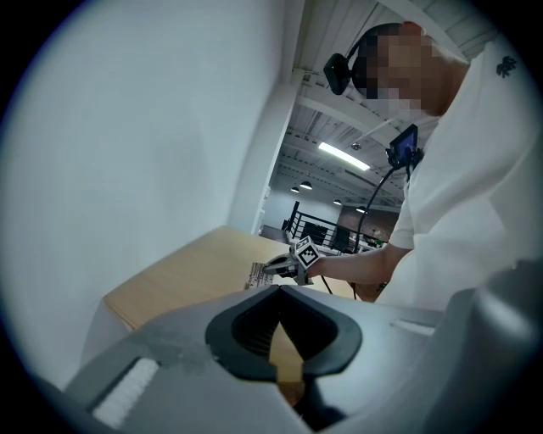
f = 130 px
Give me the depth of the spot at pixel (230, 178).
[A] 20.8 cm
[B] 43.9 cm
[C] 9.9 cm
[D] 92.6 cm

D

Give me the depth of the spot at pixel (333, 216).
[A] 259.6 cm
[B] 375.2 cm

B

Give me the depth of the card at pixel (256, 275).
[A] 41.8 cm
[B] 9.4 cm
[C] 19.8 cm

A

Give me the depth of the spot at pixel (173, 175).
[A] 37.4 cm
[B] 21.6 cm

A

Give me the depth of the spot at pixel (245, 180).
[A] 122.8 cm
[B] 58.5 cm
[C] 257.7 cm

A

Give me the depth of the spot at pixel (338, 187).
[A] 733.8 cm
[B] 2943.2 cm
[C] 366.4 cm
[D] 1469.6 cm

C

